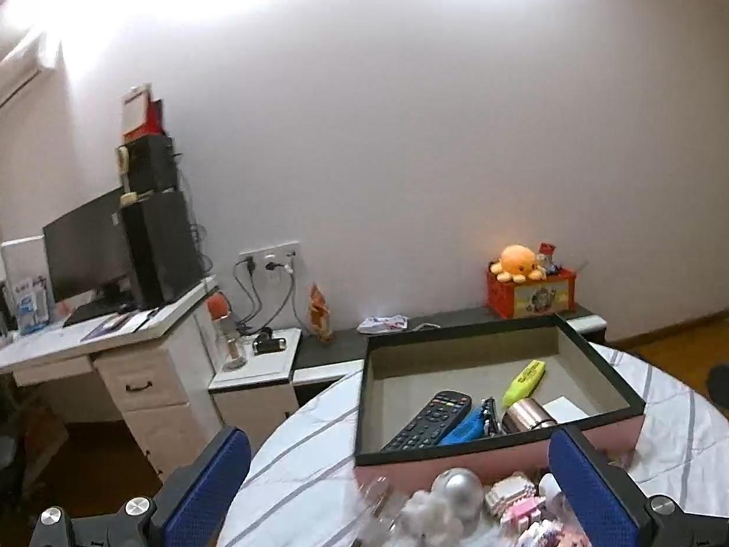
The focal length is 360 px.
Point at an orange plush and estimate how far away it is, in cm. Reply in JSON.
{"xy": [517, 265], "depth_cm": 126.5}
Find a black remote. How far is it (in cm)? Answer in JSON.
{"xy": [449, 408], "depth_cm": 38.9}
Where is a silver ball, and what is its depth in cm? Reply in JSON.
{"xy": [462, 490], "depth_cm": 25.7}
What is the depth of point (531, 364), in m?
0.452
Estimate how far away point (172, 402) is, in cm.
90.9
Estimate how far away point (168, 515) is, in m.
0.060
